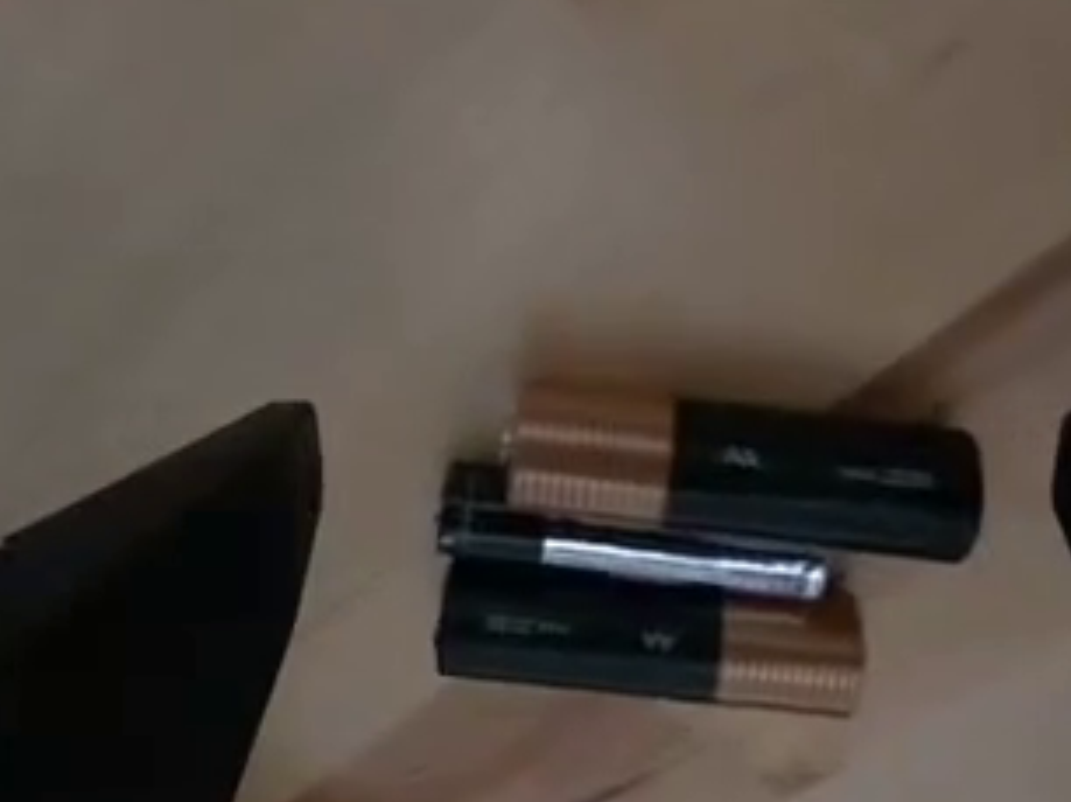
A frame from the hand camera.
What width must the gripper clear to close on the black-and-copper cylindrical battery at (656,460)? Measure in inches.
0.5in
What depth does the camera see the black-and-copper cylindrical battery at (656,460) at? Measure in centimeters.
11.7cm
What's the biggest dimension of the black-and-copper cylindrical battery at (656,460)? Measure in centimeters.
4.9cm
